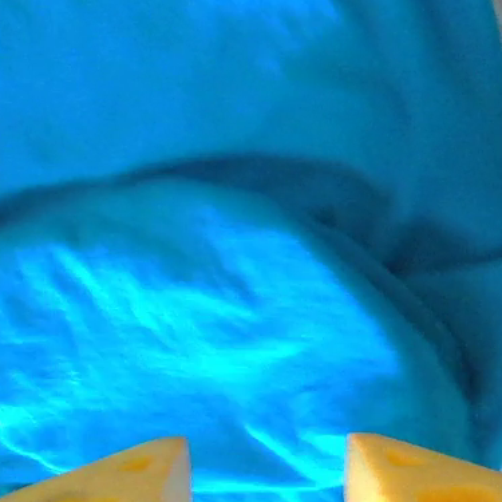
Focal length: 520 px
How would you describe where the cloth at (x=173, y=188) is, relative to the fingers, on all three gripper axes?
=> left: 3.3 cm / up: 1.5 cm / forward: 11.5 cm
